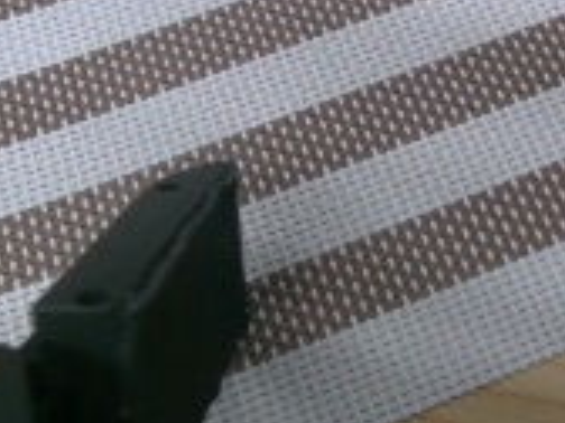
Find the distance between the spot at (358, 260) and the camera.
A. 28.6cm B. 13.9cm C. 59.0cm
B. 13.9cm
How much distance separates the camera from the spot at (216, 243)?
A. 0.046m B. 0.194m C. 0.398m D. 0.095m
D. 0.095m
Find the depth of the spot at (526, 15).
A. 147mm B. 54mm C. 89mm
A. 147mm
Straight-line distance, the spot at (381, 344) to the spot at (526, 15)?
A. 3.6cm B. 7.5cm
B. 7.5cm
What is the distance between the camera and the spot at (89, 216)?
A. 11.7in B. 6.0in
B. 6.0in
